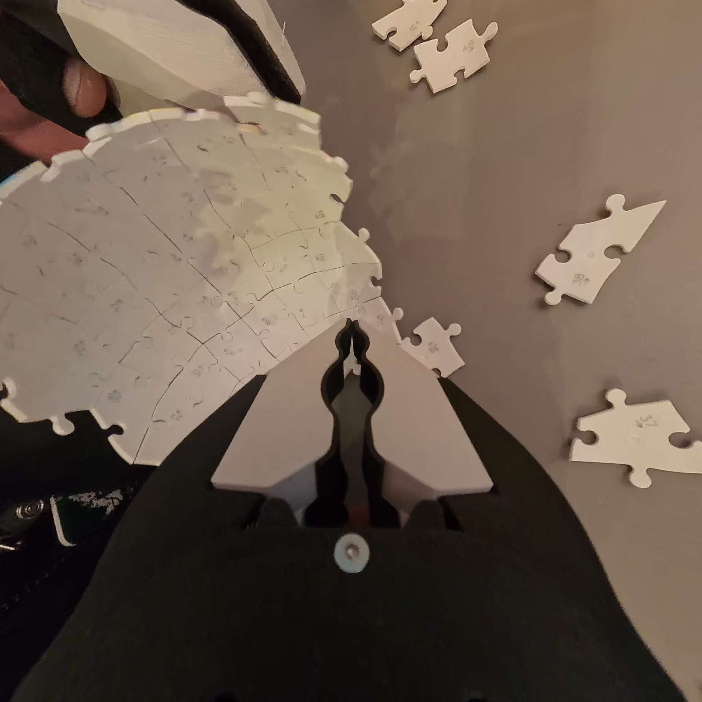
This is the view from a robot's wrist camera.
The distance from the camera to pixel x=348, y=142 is 169 millimeters.
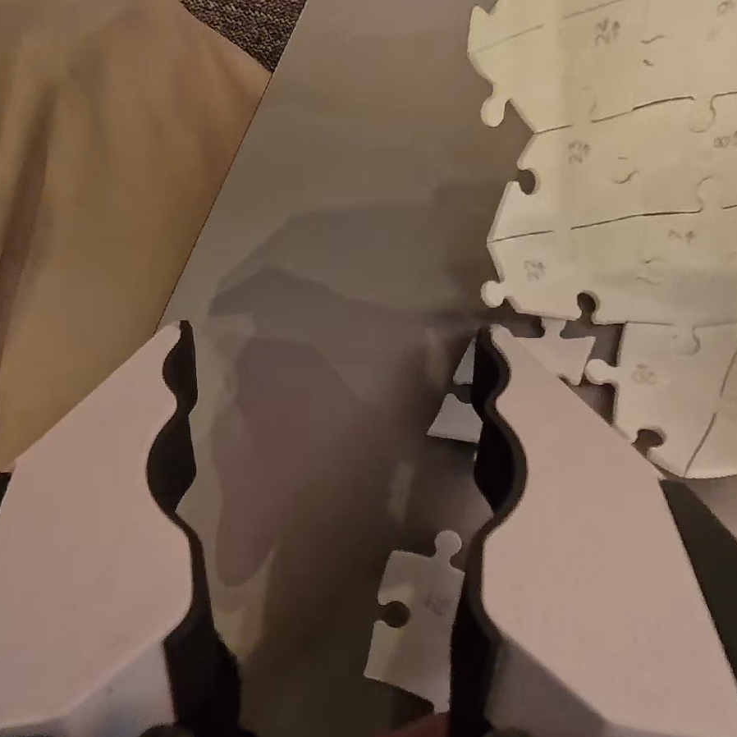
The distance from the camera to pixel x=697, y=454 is 142 millimeters.
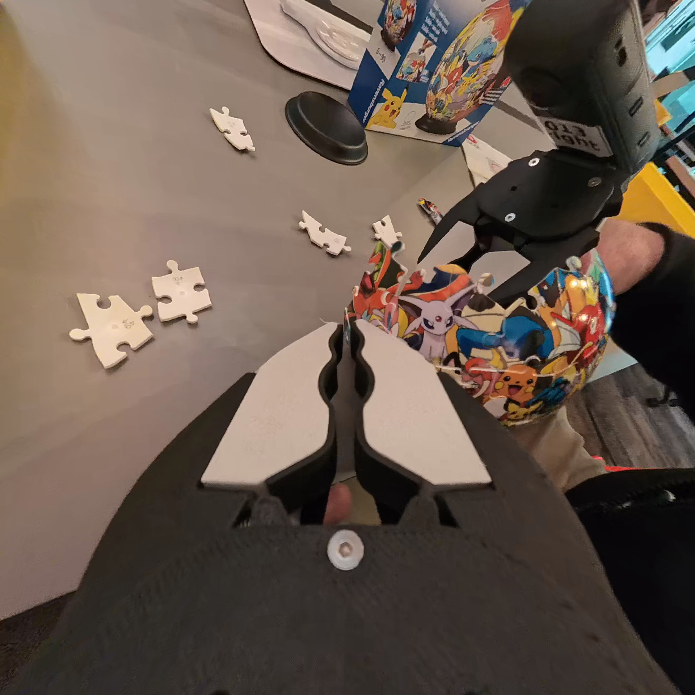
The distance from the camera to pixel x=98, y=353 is 137 millimeters.
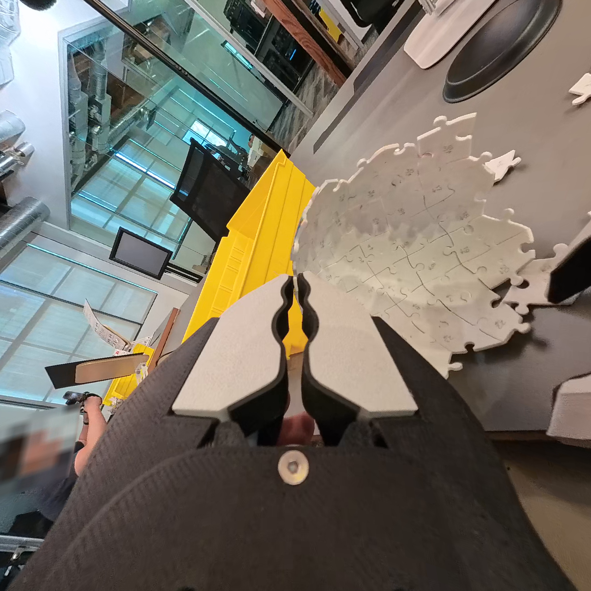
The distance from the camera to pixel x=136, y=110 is 4902 millimeters.
